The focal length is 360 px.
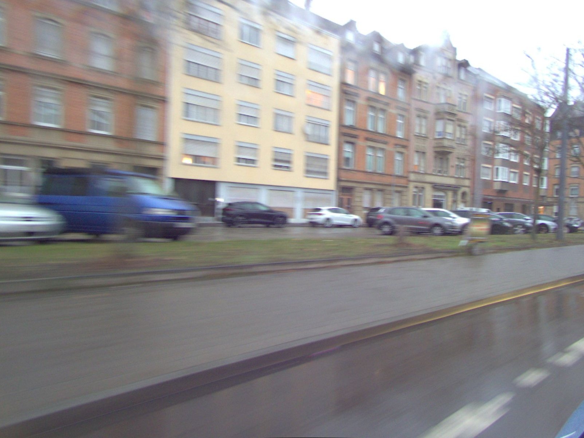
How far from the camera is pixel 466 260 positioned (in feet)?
31.4

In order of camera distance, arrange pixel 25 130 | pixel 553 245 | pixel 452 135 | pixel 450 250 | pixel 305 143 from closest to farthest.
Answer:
pixel 450 250 < pixel 553 245 < pixel 25 130 < pixel 305 143 < pixel 452 135

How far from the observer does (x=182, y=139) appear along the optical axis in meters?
23.0

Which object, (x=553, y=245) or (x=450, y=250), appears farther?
(x=553, y=245)

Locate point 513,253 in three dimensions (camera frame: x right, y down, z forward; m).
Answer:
(7.03, 1.07, 11.20)

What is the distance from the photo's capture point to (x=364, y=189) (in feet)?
106

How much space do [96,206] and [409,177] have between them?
30.9m

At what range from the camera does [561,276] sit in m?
8.00

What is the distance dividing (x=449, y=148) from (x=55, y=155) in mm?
33691

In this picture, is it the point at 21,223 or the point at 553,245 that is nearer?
the point at 21,223

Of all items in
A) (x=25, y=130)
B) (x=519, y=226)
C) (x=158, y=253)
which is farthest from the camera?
(x=519, y=226)

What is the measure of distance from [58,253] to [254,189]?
1918cm

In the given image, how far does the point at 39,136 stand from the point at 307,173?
1693 cm

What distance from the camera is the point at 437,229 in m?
16.9

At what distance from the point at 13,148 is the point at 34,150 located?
2.78 ft

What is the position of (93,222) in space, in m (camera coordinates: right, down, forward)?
(-5.18, 0.09, 9.76)

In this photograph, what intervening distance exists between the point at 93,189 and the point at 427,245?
9401 millimetres

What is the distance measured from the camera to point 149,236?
9613 mm

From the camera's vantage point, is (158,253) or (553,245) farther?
(553,245)

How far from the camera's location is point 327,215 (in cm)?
2496

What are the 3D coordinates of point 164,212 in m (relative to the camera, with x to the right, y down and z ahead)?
(-3.20, -0.16, 9.33)

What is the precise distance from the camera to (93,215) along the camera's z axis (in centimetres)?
970

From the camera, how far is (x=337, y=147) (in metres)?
30.1
